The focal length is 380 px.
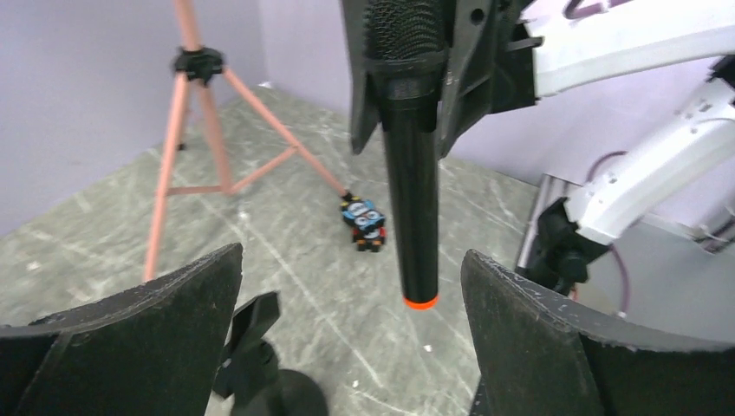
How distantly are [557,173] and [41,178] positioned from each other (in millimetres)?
923

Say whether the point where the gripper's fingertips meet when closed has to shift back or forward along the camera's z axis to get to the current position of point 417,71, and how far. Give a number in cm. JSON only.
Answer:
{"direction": "forward", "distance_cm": 4.9}

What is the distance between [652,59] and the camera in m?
0.309

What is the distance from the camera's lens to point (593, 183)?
444 millimetres

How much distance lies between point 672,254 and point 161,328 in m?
0.805

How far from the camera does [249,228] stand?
0.612 metres

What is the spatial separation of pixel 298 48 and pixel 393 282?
60.5 centimetres

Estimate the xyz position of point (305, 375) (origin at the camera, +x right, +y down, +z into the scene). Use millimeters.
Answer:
(-73, 199, 448)

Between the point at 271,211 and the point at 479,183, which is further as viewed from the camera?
the point at 479,183

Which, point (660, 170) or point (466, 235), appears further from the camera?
point (466, 235)

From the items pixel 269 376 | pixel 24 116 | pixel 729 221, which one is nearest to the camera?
pixel 269 376

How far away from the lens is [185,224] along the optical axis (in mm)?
606

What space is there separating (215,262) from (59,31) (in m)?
0.632

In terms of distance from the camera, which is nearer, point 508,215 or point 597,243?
point 597,243

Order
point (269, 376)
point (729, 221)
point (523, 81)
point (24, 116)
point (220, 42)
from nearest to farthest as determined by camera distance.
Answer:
point (269, 376), point (523, 81), point (24, 116), point (729, 221), point (220, 42)

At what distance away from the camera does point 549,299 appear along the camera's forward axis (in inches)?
3.65

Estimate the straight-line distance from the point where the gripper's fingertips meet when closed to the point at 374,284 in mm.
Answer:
418

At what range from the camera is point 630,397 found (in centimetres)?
5.6

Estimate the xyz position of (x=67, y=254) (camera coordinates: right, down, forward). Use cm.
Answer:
(-44.3, 6.5, 54.7)

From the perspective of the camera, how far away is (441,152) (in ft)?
0.669

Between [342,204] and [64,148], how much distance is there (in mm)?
458

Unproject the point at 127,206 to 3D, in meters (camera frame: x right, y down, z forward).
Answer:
(-0.399, -0.006, 0.621)

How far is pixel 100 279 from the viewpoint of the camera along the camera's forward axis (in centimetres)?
52.3

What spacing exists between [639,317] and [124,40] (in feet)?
3.031

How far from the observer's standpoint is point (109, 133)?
0.653 meters

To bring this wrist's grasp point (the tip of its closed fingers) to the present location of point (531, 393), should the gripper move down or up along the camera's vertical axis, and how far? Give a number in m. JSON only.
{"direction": "down", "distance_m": 0.025}

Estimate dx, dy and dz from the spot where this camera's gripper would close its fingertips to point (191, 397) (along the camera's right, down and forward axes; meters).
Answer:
(-0.044, 0.036, -0.043)
